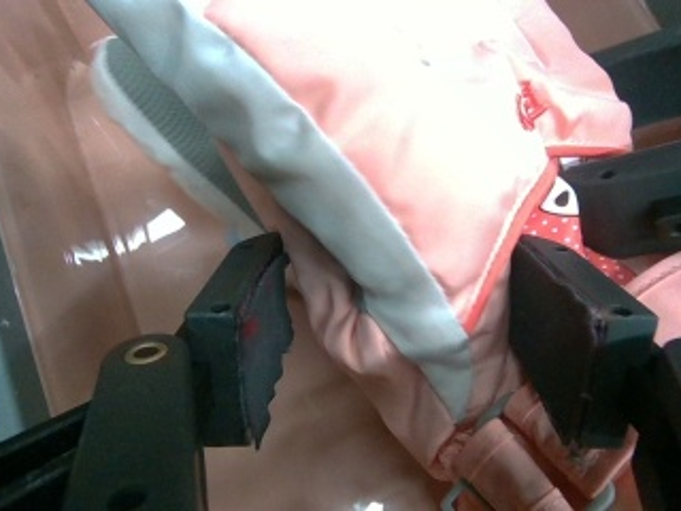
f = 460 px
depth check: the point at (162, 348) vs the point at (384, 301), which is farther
point at (384, 301)
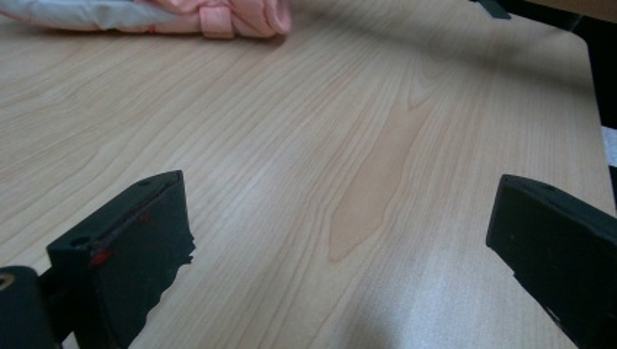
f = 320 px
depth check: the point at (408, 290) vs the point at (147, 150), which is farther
point at (147, 150)
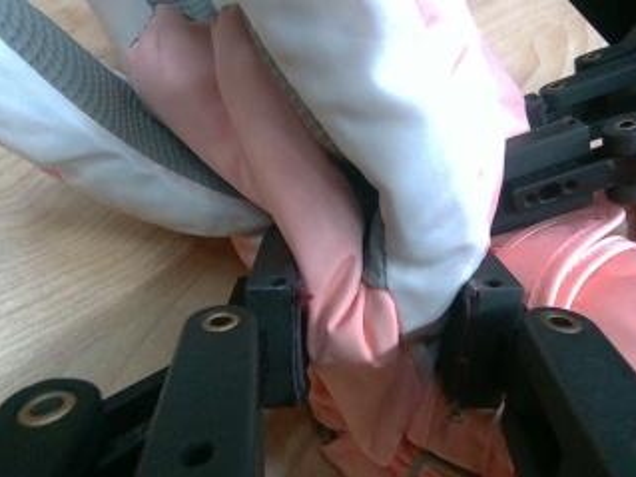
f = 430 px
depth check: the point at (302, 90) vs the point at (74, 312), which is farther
point at (74, 312)
